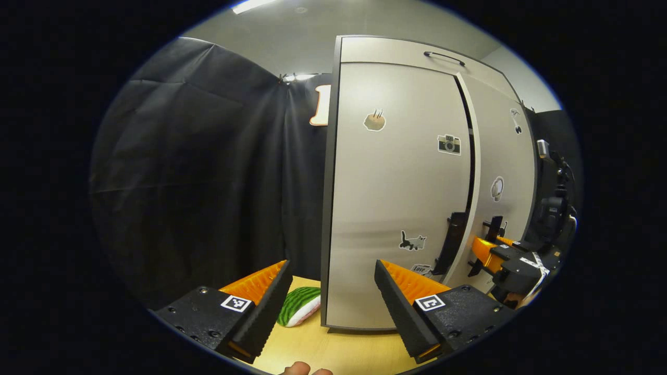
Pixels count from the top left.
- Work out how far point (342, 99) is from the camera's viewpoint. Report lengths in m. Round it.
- 0.26 m
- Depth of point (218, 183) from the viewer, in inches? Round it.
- 21 in
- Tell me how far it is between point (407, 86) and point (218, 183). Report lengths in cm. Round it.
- 68 cm
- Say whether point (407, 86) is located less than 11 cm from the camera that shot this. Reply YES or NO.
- NO
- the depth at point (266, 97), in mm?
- 728 mm
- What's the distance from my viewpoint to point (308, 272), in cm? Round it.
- 100 cm
